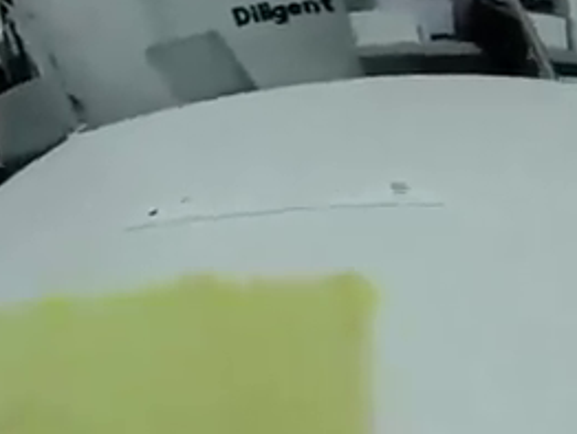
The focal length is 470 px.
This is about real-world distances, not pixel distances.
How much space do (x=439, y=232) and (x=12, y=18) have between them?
99.79 inches

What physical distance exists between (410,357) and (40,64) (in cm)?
250.9

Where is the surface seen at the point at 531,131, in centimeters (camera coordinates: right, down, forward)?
(30.8, -12.9, 52.7)

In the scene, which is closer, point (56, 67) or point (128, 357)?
point (128, 357)

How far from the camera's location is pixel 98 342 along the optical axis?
0.259 m

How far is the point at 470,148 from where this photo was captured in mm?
480

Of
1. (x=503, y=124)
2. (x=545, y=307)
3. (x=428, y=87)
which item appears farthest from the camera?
(x=428, y=87)

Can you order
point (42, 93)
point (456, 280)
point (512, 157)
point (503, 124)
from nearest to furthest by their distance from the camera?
point (456, 280), point (512, 157), point (503, 124), point (42, 93)

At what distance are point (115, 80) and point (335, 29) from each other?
3.902 feet

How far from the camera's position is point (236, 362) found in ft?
0.736

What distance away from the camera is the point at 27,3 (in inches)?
82.65

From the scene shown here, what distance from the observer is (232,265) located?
1.065 feet

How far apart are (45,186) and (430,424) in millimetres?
684

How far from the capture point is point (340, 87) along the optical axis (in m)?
0.863

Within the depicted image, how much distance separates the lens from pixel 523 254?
0.943 ft

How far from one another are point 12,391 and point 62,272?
0.160 m

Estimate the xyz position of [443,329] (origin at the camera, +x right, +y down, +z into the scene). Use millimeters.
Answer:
(84, 53, 233)

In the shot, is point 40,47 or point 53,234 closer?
point 53,234

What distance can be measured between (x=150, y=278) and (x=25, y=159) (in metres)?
2.025

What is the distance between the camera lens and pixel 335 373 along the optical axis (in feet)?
0.684

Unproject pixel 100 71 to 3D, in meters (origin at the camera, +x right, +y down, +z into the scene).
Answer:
(-0.933, -0.840, 2.294)

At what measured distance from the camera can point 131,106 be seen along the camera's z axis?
2369 millimetres

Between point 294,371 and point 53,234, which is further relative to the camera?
point 53,234
